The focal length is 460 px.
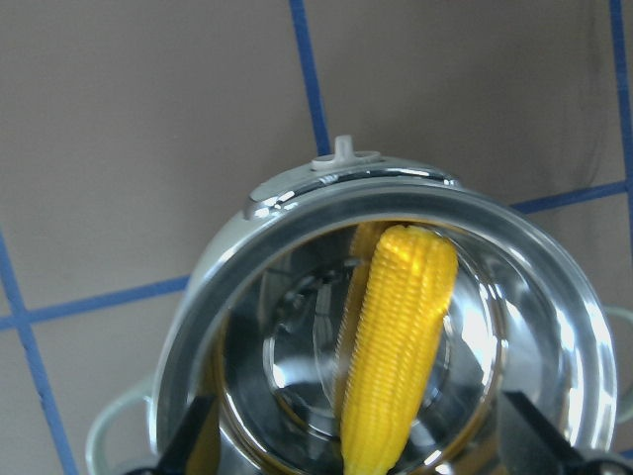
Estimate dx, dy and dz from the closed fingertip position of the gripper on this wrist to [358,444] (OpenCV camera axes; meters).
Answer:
(0.012, 0.071, 0.125)

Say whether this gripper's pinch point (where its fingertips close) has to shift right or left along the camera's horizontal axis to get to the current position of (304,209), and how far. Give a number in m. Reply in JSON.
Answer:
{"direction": "left", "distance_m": 0.020}

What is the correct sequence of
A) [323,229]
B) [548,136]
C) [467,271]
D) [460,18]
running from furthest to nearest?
[548,136]
[460,18]
[467,271]
[323,229]

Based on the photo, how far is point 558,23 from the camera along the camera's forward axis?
341mm

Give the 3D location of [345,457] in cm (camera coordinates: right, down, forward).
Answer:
(1.6, 14.4, 29.7)

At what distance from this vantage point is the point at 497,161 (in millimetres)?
352

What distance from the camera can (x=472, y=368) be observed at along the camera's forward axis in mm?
306

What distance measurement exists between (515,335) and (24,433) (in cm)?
35.8

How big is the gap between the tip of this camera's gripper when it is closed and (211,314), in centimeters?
8.9

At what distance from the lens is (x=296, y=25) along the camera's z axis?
0.320m

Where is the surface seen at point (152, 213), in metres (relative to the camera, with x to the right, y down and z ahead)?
(-0.121, -0.017, 0.328)

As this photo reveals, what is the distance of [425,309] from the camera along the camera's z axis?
260 millimetres

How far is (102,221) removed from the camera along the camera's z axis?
325mm

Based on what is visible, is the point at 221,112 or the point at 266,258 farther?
the point at 221,112

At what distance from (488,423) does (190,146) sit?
0.274 meters

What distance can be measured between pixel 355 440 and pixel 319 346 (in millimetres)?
64

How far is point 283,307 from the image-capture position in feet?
0.987

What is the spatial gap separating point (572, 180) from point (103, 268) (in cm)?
36.4

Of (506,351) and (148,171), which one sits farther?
(148,171)

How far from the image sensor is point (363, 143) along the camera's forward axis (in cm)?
33.8

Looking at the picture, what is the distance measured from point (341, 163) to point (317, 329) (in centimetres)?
13.2

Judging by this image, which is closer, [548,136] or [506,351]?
[506,351]

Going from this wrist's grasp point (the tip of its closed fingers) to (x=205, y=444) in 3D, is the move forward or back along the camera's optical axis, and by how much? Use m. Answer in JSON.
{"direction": "back", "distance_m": 0.032}

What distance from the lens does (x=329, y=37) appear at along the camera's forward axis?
0.324 m

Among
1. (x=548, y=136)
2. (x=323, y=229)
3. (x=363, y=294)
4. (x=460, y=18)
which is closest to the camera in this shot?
(x=323, y=229)

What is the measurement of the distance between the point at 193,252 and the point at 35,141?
0.130 m

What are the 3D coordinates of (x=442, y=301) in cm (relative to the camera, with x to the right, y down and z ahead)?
(7.0, 3.7, 26.3)
